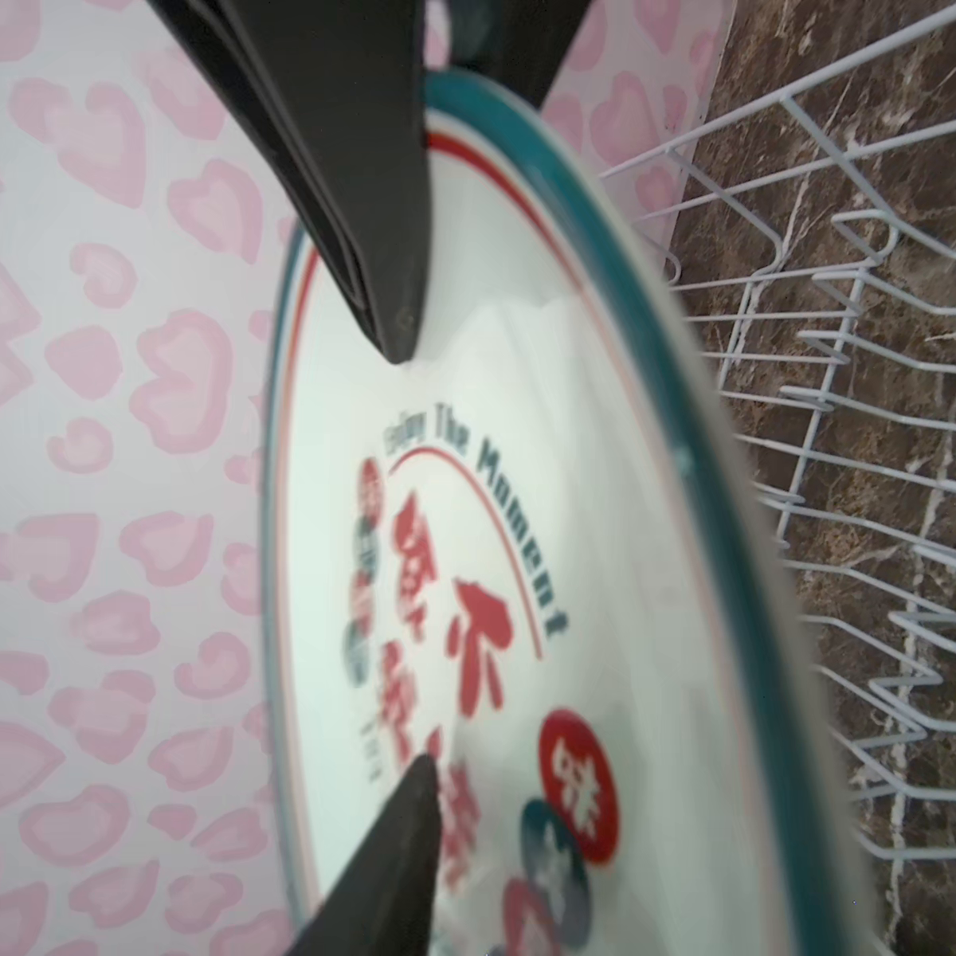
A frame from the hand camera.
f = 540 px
[INFO] claw alignment to the round plate seen at x=514, y=452: left by 0.1 inches, up by 2.2 inches
[INFO] fingers to the round plate seen at x=514, y=452 forward along the approach axis: 0.3 inches
